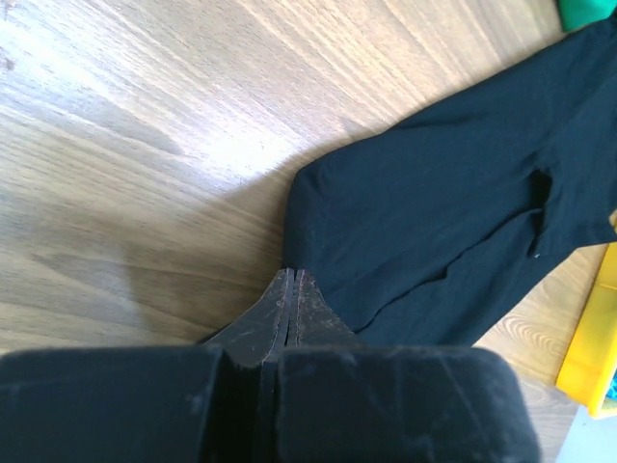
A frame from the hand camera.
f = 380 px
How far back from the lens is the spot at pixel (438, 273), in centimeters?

Estimated at 33.4 centimeters.

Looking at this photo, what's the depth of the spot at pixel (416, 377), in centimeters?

Somewhere near 3.3 centimeters.

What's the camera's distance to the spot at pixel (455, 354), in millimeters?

The spot at pixel (455, 354) sits about 34 millimeters away.

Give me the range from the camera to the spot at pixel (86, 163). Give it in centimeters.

I'd estimate 17.0 centimeters.

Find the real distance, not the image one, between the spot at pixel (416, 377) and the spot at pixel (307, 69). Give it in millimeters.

That's roughly 218 millimeters.

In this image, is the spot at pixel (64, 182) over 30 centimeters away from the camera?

No.

